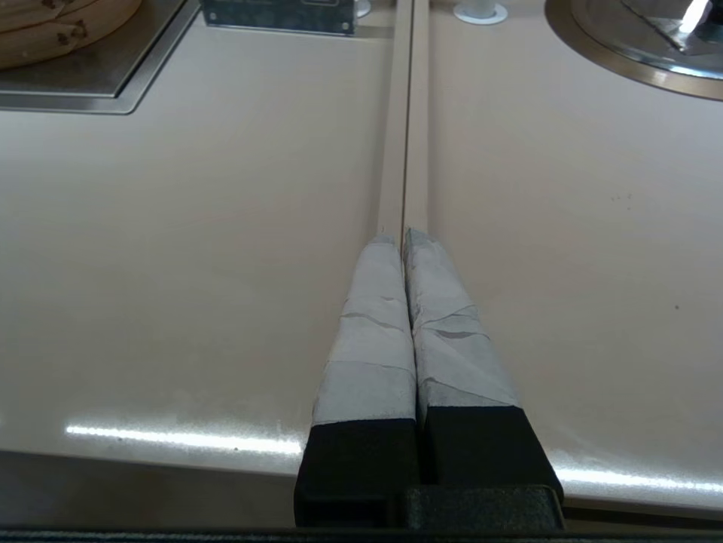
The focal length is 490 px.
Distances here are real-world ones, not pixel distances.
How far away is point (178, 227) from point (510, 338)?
216 millimetres

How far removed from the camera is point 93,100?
404mm

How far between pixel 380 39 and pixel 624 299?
337mm

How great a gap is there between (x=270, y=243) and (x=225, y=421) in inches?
4.57

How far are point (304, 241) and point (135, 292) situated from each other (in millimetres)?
104

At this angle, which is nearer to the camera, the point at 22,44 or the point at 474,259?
the point at 474,259

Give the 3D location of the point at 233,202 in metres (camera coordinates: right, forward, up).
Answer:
(-0.087, 0.332, 0.047)

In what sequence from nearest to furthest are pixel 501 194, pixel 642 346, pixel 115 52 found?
pixel 642 346 < pixel 501 194 < pixel 115 52

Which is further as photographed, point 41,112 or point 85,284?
point 41,112

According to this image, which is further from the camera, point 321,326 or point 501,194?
point 501,194

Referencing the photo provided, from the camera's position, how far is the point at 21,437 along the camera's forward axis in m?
0.23

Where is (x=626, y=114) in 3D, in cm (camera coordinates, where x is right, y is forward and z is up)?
(22.1, 40.9, 13.1)

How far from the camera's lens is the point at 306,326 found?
10.58 inches

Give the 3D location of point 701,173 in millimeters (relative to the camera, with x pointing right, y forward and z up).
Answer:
(251, 361, 72)

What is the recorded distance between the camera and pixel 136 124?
388mm

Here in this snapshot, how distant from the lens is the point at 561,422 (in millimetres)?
239

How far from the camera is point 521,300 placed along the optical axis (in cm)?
28.6

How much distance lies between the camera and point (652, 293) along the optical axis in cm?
29.0

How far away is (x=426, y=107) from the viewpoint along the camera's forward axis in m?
0.37

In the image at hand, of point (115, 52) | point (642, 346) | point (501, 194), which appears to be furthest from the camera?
point (115, 52)

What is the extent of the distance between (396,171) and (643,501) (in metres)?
0.22

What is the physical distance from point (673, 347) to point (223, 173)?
30.3 cm

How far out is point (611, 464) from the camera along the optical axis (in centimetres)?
22.6
